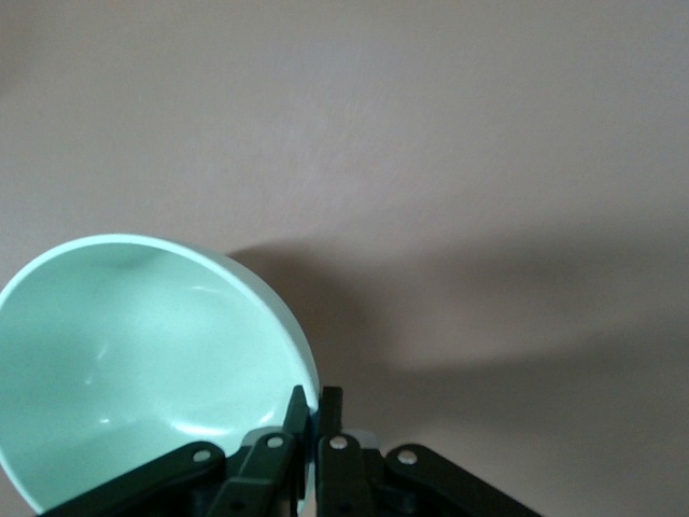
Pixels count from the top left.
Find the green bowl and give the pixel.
column 140, row 365
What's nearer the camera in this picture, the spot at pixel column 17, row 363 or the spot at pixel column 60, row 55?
spot at pixel column 17, row 363
